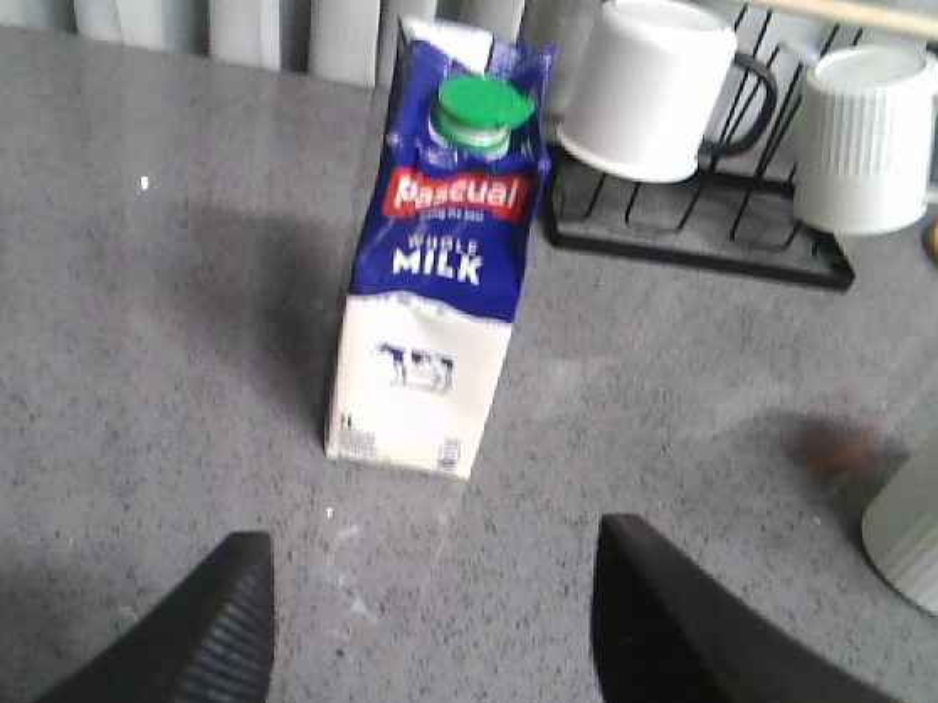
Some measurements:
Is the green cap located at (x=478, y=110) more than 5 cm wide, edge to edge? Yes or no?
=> No
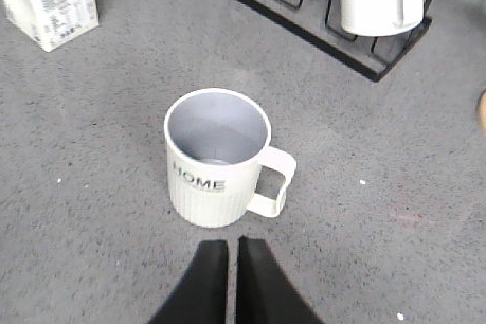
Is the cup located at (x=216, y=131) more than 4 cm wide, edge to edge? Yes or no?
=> Yes
